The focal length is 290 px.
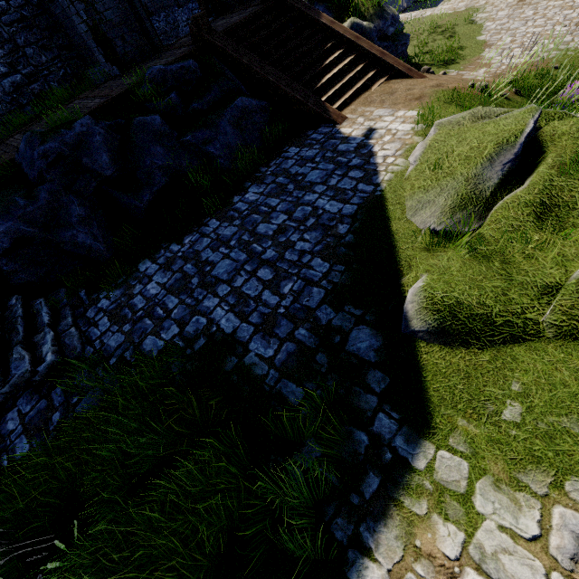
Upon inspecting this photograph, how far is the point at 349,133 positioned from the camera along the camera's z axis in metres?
6.72

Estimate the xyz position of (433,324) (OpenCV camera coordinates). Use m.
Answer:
(1.59, 0.38, 3.19)

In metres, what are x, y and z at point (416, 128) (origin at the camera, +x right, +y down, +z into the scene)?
(2.65, -3.37, 6.05)

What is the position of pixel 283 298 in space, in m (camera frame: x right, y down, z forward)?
(-0.09, 0.14, 4.29)

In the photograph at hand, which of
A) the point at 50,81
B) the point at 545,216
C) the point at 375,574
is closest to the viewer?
the point at 375,574

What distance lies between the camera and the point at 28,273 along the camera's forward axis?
562cm

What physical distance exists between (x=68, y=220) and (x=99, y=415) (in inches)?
165

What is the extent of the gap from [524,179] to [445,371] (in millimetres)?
3008

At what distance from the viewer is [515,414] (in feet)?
8.42

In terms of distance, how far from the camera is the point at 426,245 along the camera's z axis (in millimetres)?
4070

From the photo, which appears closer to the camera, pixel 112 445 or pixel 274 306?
pixel 112 445

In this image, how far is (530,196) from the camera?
3.70m

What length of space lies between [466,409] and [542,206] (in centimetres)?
276

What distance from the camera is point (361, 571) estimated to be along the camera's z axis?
90.0 inches

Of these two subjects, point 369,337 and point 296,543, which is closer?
point 296,543

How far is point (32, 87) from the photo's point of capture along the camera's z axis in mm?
9445

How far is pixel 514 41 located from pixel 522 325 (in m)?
14.7

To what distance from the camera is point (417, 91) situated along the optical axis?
739 centimetres

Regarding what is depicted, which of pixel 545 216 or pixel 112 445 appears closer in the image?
pixel 112 445

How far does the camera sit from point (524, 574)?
200 cm

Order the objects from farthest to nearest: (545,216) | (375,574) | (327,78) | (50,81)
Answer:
(50,81) > (327,78) > (545,216) > (375,574)

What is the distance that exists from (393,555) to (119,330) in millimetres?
4722

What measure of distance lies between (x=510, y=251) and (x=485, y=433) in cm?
218
